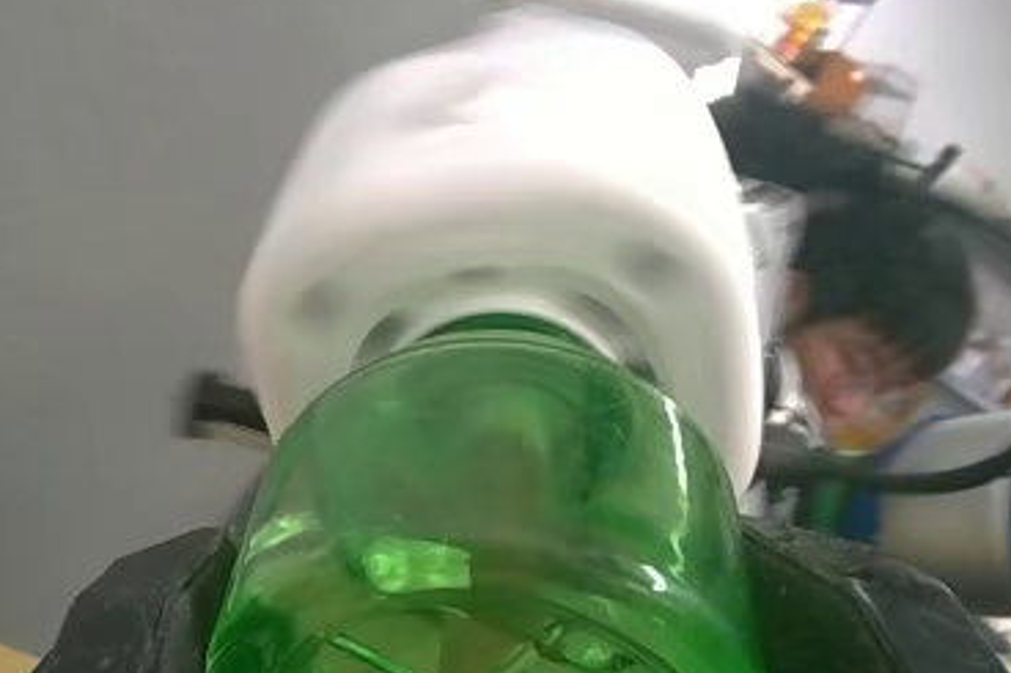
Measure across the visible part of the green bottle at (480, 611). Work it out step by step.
Actual span: about 4.2 cm
Opposite edges: (210, 659), (743, 566)
Span in the image = sqrt((743 - 210)^2 + (659 - 566)^2) = 541 px
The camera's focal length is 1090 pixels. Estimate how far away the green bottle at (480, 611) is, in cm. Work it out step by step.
Depth = focal length * actual span / span in the image = 1090 * 4.2 / 541 = 8.5 cm
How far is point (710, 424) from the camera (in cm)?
10.8
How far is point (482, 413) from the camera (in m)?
0.089
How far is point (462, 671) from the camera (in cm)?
8.3
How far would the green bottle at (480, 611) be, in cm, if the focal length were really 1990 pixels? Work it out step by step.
Depth = focal length * actual span / span in the image = 1990 * 4.2 / 541 = 15.4 cm
